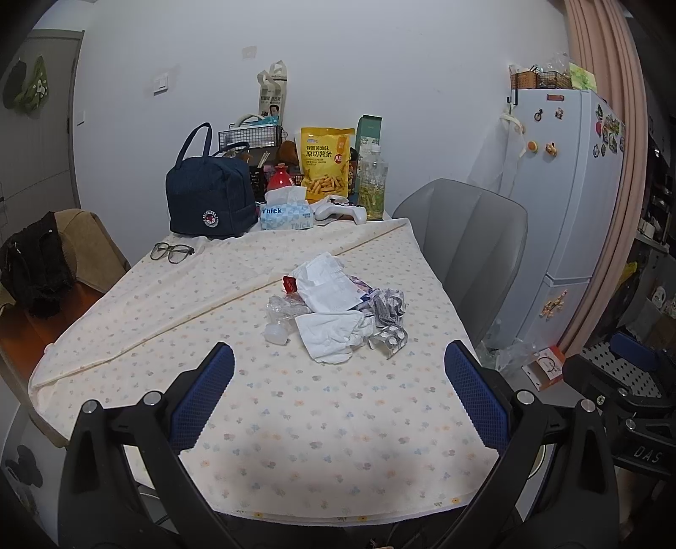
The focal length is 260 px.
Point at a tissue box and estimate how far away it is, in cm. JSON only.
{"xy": [280, 216], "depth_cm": 63.5}
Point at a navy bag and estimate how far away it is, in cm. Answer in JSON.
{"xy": [210, 193], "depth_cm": 52.9}
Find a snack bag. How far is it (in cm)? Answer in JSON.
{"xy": [325, 147], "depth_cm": 89.0}
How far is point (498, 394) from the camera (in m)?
0.067
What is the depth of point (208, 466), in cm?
17.2
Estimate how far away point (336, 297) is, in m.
0.357
